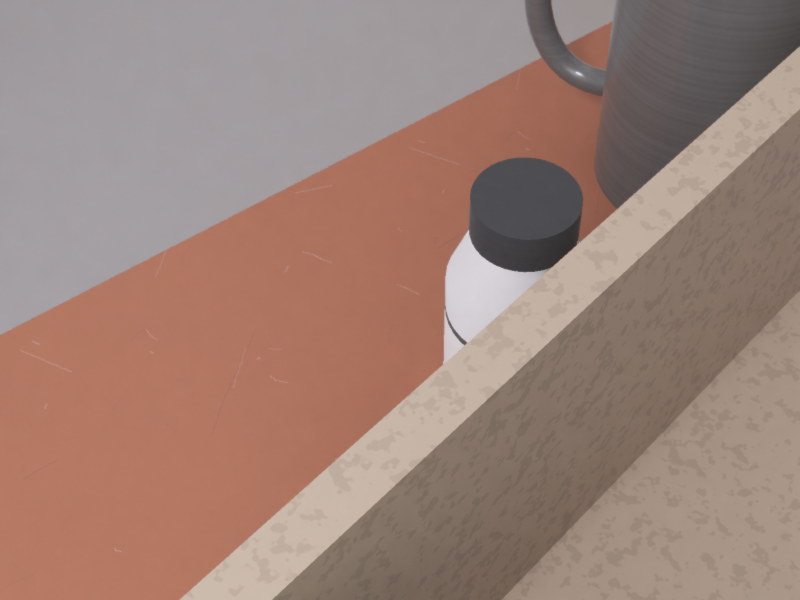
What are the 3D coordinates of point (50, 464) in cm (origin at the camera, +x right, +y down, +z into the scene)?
(-11.2, 5.3, 44.3)

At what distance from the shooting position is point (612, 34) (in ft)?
1.550

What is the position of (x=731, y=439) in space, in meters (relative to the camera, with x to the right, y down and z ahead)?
(0.106, 0.045, 0.442)

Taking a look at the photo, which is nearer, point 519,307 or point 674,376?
point 519,307

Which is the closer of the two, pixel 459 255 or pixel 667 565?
pixel 459 255

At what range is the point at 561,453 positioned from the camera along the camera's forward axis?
37.5 cm

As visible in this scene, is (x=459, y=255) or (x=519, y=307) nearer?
(x=519, y=307)

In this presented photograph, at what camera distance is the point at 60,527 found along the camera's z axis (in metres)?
0.429

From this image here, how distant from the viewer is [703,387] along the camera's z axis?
1.485 feet

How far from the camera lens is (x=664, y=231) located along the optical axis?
0.342 metres

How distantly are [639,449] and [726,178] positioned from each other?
0.367 feet

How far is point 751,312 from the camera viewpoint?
447 mm

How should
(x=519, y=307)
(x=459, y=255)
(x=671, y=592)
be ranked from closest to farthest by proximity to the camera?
(x=519, y=307), (x=459, y=255), (x=671, y=592)

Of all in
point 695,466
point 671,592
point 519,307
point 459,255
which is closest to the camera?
point 519,307

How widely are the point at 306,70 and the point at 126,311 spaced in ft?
3.661

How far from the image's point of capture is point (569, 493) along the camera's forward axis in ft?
1.317

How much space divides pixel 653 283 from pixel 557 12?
1.318 m

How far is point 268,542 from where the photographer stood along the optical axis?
11.37 inches

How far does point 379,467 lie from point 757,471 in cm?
17.9

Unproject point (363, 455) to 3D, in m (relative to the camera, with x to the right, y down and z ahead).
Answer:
(-0.008, 0.034, 0.302)

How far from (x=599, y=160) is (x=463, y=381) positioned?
0.218m

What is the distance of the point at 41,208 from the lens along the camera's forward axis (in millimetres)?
1437
